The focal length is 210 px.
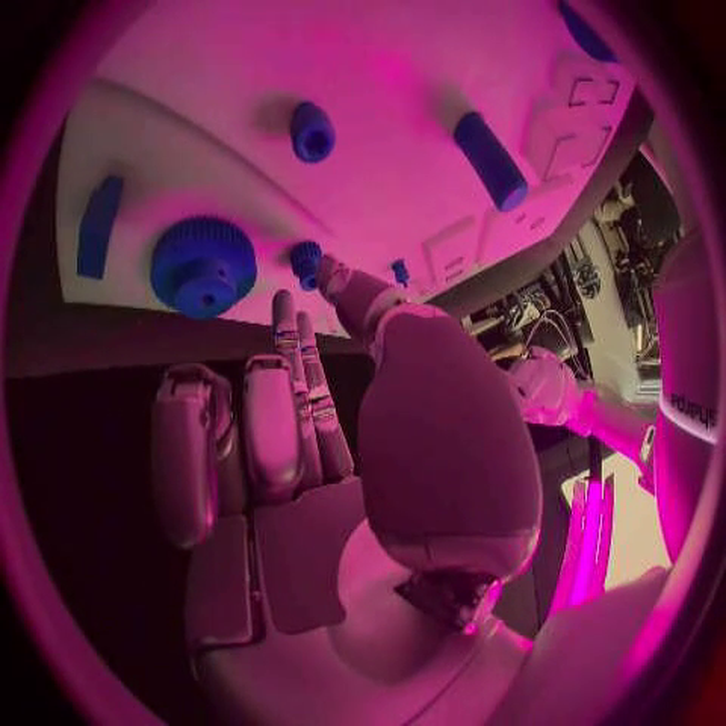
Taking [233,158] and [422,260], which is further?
[422,260]

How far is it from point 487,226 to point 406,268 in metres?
0.09

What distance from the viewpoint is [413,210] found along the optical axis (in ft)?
0.41

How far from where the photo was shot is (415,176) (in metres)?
0.10

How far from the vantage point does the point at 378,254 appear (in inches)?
6.45

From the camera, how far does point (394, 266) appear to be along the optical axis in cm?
18.5

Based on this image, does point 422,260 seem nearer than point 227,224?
No

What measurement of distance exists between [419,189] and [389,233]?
0.04 metres

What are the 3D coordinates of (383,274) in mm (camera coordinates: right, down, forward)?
(27, -71, 198)

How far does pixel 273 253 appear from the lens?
0.394 feet

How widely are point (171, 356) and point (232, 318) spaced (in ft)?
0.34

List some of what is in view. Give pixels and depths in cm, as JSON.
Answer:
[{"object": "blue gear", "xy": [201, 265], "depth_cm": 7.8}]

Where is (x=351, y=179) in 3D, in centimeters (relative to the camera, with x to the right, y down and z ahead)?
(-0.2, -7.5, 8.8)

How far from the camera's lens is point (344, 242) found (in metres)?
0.14

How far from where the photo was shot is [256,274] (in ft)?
0.36

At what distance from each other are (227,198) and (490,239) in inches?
9.77

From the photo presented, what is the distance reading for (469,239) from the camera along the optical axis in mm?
175

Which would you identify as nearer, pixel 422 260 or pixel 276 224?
pixel 276 224
